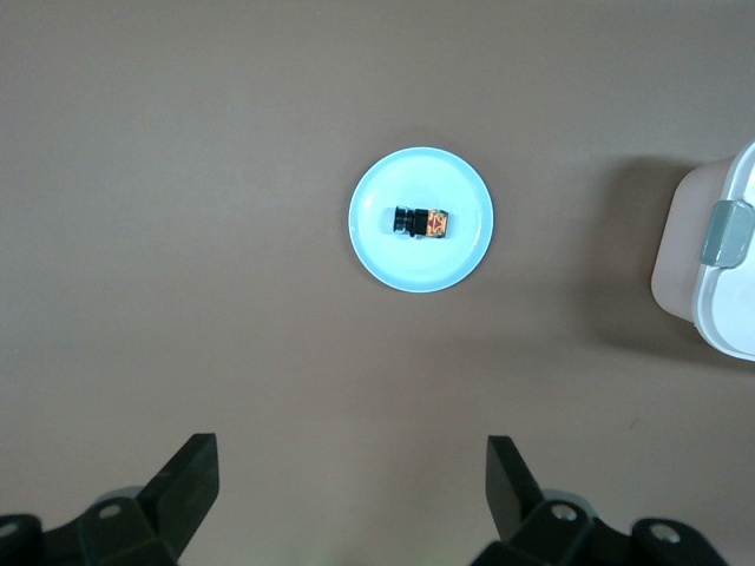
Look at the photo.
Width-wise, the light-blue plate seen at x=454, y=252 comes in at 187 mm.
The white box seen at x=709, y=295 lies at roughly 455 mm from the camera.
A straight line from the orange switch seen at x=424, y=221 to the light-blue plate seen at x=454, y=252 would be 65 mm long.
